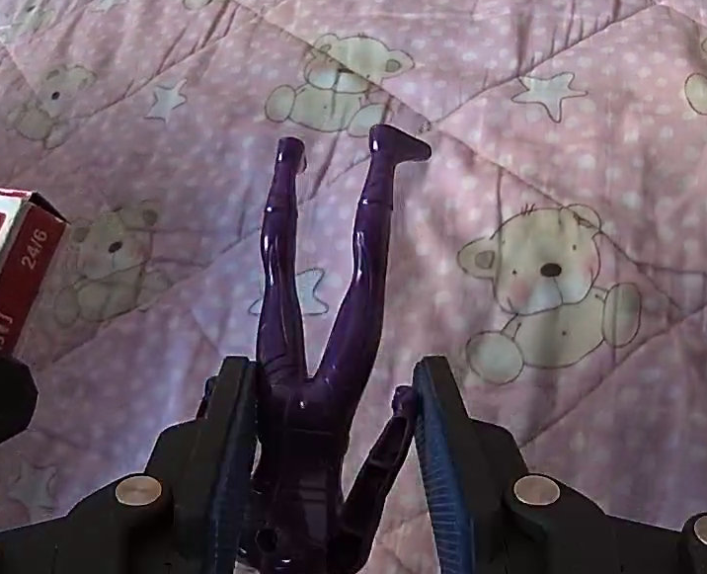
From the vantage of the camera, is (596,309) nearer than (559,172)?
Yes

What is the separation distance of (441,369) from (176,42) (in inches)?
10.02

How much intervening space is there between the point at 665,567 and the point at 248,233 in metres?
0.190

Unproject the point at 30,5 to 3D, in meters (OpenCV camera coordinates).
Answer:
(-0.241, -0.204, 0.370)

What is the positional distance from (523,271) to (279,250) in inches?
3.77

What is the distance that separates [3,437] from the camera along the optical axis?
0.110m

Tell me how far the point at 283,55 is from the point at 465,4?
8.8cm

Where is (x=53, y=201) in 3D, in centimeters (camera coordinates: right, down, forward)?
(-14.5, -3.9, 26.8)

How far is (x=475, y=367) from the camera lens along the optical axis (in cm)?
18.6

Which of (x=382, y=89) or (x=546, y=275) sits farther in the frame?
(x=382, y=89)

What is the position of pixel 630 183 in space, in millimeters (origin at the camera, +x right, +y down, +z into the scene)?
(97, -34, 195)

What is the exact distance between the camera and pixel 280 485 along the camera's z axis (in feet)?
0.364

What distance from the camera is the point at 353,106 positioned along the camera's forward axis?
9.55 inches

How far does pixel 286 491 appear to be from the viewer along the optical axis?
0.363 ft

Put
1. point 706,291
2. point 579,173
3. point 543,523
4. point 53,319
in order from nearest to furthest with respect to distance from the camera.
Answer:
point 543,523 < point 706,291 < point 579,173 < point 53,319

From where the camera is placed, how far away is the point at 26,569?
6.7 centimetres

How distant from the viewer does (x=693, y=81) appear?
8.02 inches

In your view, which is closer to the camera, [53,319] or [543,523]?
[543,523]

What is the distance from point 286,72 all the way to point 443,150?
0.088m

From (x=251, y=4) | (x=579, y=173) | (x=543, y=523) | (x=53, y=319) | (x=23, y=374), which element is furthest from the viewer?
(x=251, y=4)

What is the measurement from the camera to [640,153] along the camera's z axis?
199 mm

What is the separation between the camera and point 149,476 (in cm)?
8.3

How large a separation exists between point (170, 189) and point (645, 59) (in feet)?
0.677
